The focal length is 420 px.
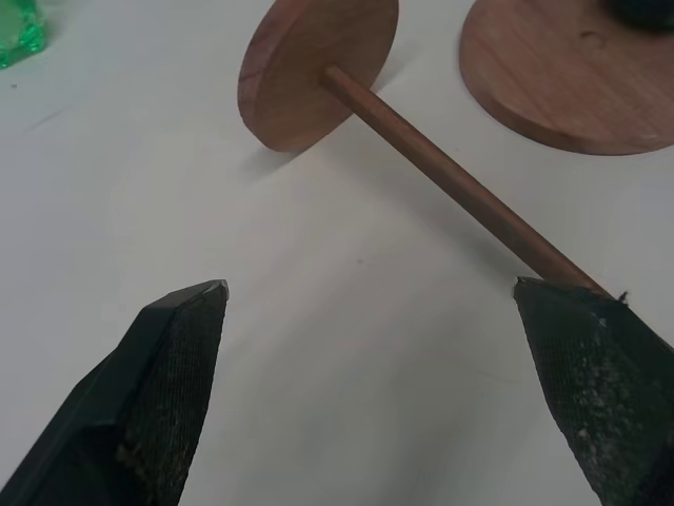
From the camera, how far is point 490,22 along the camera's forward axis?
23.0 centimetres

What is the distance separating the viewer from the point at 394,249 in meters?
0.185

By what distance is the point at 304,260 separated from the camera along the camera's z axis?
190 mm

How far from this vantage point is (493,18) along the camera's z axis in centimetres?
23.2

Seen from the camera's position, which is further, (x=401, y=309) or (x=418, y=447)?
(x=401, y=309)

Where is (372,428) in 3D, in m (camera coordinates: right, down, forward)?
(0.012, 0.060, 0.144)

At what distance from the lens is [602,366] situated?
0.226ft

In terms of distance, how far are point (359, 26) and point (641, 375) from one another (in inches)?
6.86

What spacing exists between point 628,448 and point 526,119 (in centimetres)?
17.7

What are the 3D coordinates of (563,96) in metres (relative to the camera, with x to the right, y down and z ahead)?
(0.113, -0.079, 0.204)

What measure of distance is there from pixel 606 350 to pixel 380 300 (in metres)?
0.111

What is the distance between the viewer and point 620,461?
0.215 feet

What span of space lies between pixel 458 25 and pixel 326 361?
212 millimetres

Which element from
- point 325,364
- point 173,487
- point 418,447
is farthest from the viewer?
point 325,364

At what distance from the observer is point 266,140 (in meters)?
0.195

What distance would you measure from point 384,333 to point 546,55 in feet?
0.564

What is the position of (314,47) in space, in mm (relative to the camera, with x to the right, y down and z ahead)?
(-9, -87, 173)

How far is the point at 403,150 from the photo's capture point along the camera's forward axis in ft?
0.559

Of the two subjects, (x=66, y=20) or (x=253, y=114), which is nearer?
(x=253, y=114)

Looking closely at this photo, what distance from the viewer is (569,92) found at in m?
0.205

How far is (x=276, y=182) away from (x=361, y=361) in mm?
100

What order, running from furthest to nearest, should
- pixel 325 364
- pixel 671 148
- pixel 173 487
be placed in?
pixel 671 148 → pixel 325 364 → pixel 173 487

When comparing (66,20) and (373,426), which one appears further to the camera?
(66,20)
